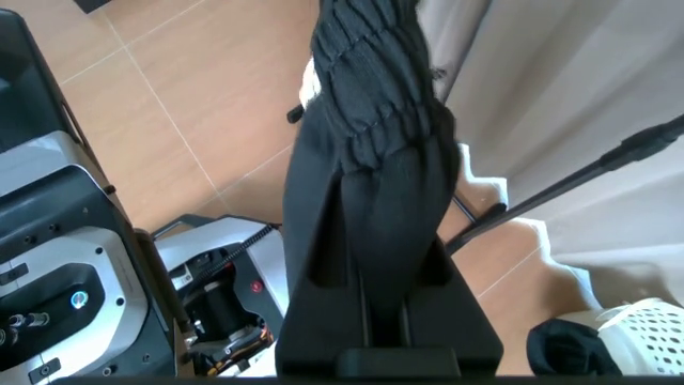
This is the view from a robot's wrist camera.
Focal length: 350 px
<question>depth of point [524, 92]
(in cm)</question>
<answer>83.6 cm.</answer>
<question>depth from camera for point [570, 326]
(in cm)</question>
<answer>81.4 cm.</answer>
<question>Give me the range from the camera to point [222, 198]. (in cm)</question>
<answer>125.6 cm.</answer>
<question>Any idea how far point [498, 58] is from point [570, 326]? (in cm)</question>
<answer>66.5 cm.</answer>
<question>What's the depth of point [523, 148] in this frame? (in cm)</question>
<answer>97.8 cm.</answer>
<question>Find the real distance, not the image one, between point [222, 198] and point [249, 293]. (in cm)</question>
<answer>45.0 cm.</answer>
